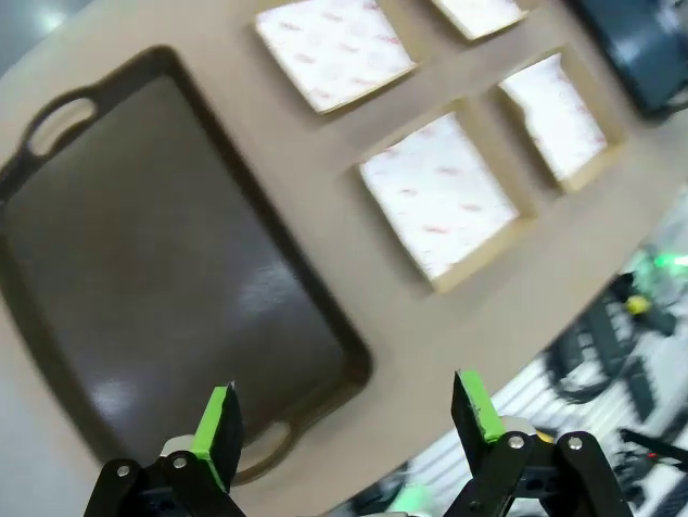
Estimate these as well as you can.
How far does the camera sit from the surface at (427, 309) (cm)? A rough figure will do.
Approx. 37 centimetres.
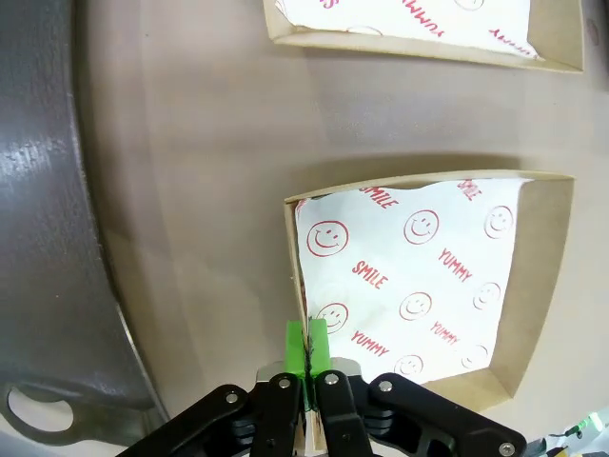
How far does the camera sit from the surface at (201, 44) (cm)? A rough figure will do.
Approx. 12 centimetres.
